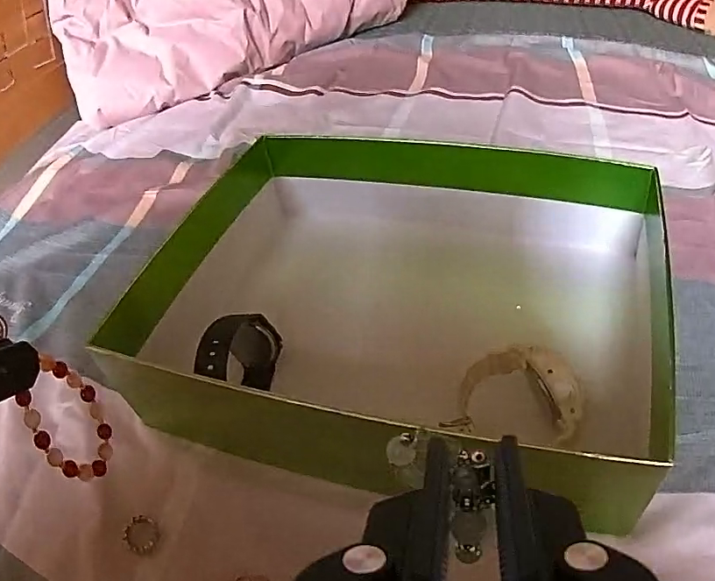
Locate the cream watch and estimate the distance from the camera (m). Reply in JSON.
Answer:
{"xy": [556, 377], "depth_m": 0.229}

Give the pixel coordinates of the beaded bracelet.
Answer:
(69, 421)

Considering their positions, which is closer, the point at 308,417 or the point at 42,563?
the point at 308,417

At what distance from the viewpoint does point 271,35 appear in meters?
0.673

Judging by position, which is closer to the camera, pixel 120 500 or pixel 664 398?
pixel 664 398

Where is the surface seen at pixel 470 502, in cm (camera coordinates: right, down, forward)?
(2.5, 4.9, 11.6)

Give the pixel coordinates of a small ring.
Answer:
[141, 535]

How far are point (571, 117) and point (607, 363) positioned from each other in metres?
0.318

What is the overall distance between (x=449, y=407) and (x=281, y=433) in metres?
0.093

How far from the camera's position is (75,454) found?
0.959 feet

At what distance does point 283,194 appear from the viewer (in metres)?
0.408

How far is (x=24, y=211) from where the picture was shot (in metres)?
0.540

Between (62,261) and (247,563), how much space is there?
1.136 feet

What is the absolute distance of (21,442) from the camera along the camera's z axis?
30.6 cm

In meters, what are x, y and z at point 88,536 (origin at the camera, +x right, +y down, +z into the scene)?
(-0.158, 0.130, 0.252)

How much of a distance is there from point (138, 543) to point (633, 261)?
34.8cm

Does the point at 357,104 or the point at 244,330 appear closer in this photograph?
the point at 244,330

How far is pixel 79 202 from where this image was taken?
0.523 m

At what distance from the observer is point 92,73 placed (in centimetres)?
62.3

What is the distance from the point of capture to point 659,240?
9.69 inches
